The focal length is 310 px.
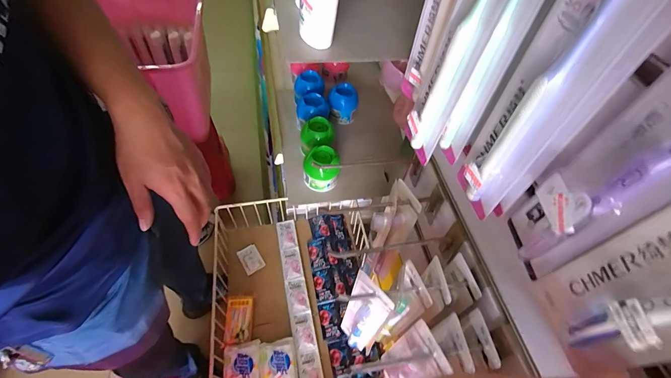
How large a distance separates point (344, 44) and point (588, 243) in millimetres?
305

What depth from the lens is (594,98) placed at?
173 mm

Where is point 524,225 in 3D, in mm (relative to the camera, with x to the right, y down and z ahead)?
(147, 28, 243)

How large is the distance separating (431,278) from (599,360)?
0.15 metres

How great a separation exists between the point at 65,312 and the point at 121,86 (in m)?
0.28

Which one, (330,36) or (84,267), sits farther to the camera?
(84,267)

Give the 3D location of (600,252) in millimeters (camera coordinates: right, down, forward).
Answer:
(151, 36, 178)

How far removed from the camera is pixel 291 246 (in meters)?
0.78

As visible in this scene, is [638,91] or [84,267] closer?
[638,91]

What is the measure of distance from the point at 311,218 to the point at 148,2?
1.00 meters

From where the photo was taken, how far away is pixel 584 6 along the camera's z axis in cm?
16.1

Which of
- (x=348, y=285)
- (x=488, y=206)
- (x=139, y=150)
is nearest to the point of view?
(x=488, y=206)

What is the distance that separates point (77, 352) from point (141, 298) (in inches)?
3.79

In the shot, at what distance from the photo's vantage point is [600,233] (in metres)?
0.18

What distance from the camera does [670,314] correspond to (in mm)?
140

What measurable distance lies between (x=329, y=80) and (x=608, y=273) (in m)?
0.70

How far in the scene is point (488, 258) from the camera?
0.967 ft

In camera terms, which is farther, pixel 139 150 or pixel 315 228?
pixel 315 228

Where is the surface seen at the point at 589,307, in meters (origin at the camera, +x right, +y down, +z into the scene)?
(0.152, 0.071, 0.187)

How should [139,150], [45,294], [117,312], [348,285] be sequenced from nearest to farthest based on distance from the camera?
1. [139,150]
2. [45,294]
3. [117,312]
4. [348,285]

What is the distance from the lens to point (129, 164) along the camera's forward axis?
13.05 inches

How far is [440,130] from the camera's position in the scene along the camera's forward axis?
0.28 metres

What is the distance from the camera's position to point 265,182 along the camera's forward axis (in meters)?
1.39
